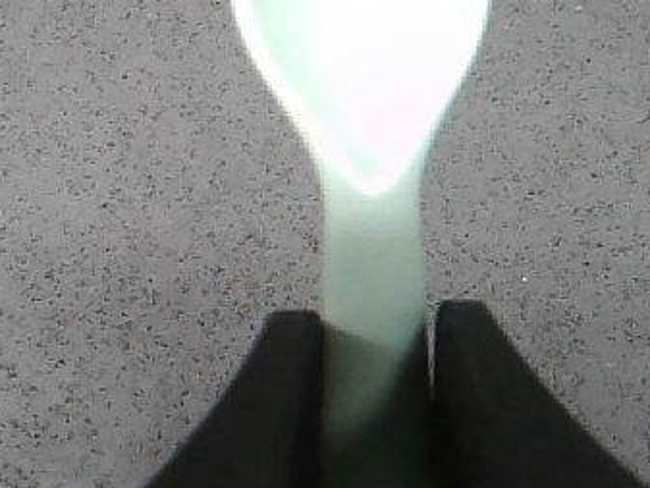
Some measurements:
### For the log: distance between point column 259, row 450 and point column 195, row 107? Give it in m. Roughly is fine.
Approximately 0.38 m

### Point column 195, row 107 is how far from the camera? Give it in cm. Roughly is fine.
Approximately 45 cm

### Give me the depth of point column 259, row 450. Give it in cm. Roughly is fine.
Approximately 9 cm

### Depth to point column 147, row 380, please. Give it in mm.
Approximately 414 mm

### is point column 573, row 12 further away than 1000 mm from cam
Nope

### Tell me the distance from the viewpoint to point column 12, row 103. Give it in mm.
Approximately 452 mm

